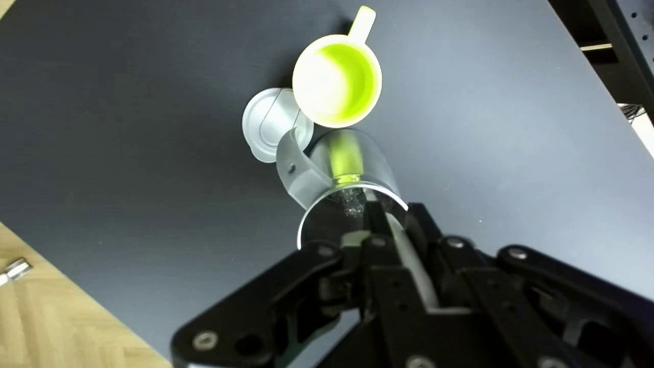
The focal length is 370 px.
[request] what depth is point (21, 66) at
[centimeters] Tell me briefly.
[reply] About 44.5 centimetres.
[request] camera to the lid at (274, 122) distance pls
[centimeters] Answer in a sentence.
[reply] The lid at (274, 122) sits about 45.3 centimetres away.
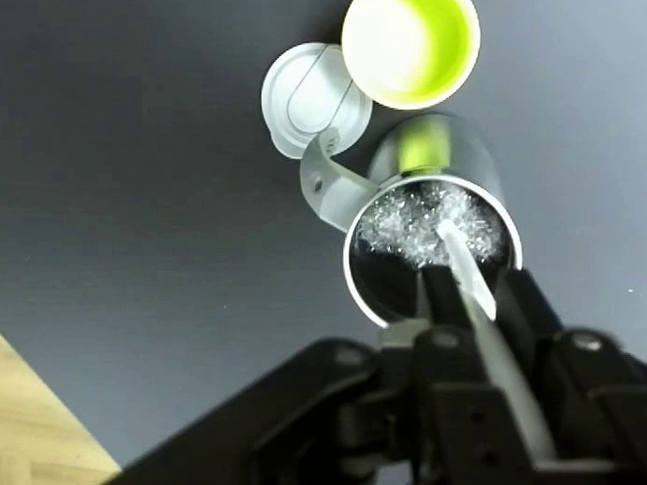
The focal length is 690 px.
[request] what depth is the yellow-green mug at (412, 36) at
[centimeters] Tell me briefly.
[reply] About 50.1 centimetres.
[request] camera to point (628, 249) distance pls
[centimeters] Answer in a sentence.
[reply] Point (628, 249) sits about 53.4 centimetres away.
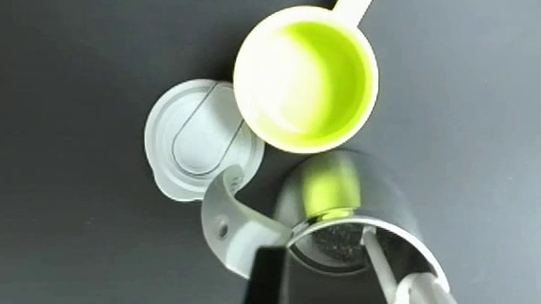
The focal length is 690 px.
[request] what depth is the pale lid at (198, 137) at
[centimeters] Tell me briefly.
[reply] About 50.3 centimetres.
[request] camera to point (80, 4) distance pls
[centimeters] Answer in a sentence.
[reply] Point (80, 4) sits about 50.8 centimetres away.
